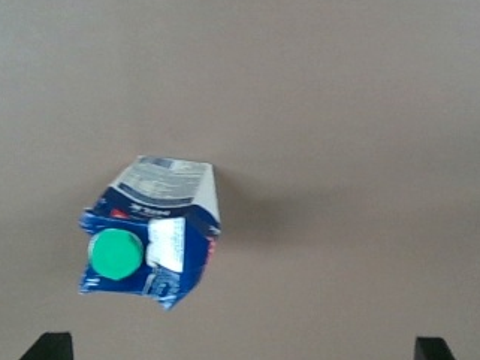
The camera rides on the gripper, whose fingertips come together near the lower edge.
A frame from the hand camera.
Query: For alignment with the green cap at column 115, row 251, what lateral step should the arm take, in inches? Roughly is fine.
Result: Left by 4 inches
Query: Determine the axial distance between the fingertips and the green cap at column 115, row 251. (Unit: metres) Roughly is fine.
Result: 0.21 metres
